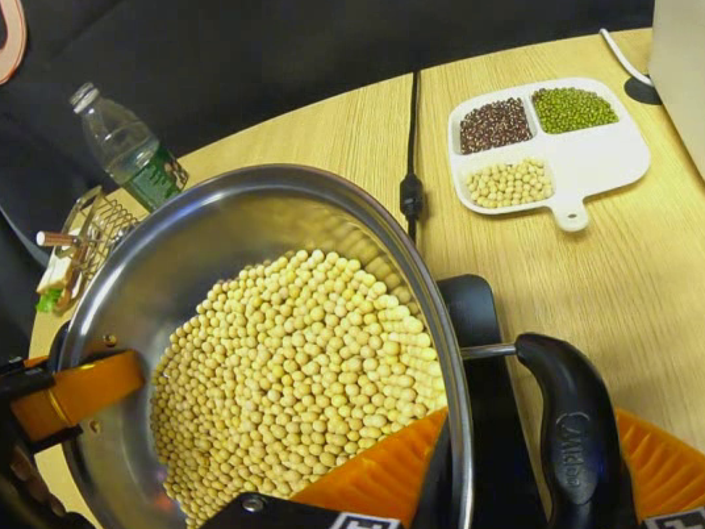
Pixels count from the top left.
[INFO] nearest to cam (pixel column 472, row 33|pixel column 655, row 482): Pixel column 655, row 482
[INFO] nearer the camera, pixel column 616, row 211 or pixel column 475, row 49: Pixel column 616, row 211
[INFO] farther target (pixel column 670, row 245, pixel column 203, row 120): Pixel column 203, row 120
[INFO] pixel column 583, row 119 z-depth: 292 millimetres
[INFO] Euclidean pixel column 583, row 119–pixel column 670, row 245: 153 millimetres
